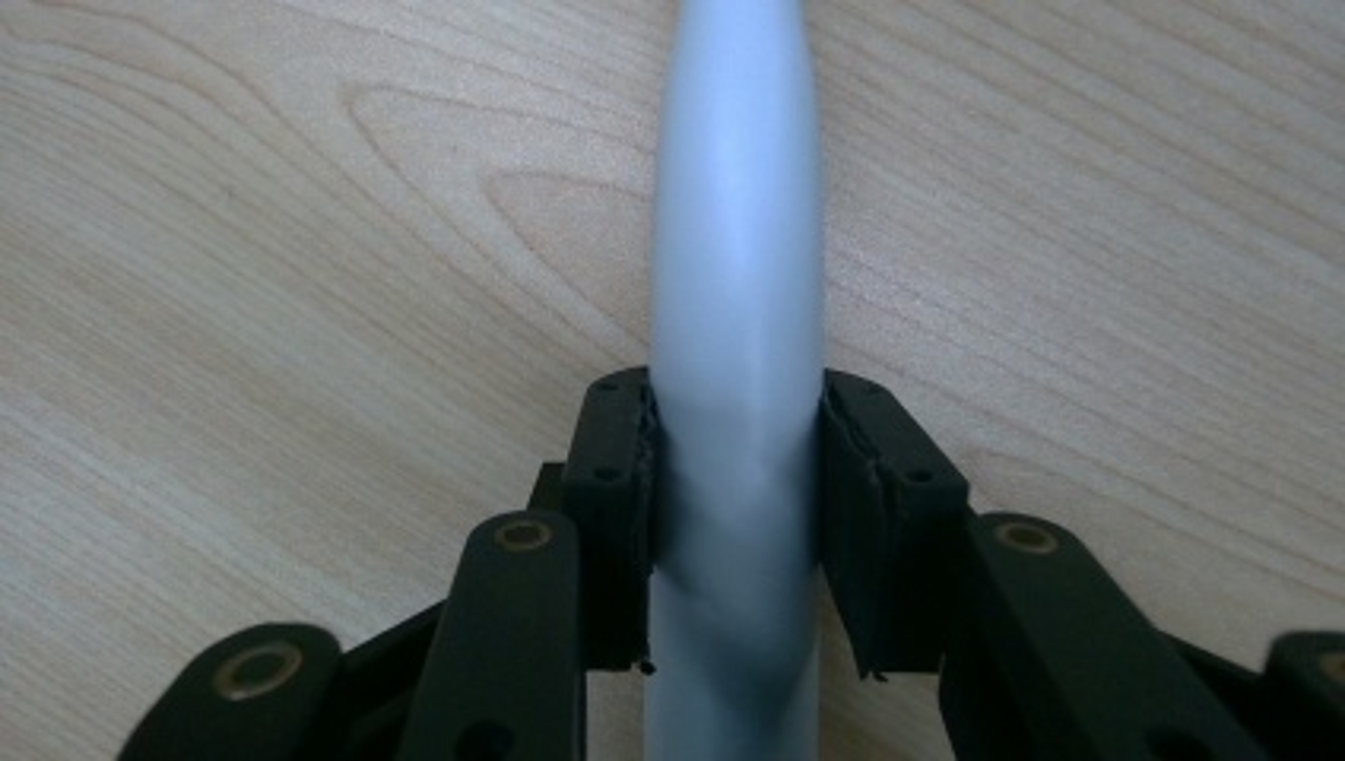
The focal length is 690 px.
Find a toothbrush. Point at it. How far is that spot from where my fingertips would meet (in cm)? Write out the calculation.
Where the fingertips would meet: pixel (725, 420), depth ≈ 11.2 cm
Toothbrush: pixel (734, 363), depth ≈ 8.0 cm
Forward = object depth - fingertip depth = 8.0 - 11.2 = -3.2 cm
Right of the fingertips ≈ -0.2 cm
Down from the fingertips ≈ -0.8 cm
Straight-line distance = sqrt(forward^2 + right^2 + down^2) = sqrt((-3.2)^2 + (-0.2)^2 + (-0.8)^2) = 3.3 cm
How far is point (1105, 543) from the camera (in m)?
0.109
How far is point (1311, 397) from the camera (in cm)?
10.7
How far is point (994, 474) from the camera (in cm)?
11.0
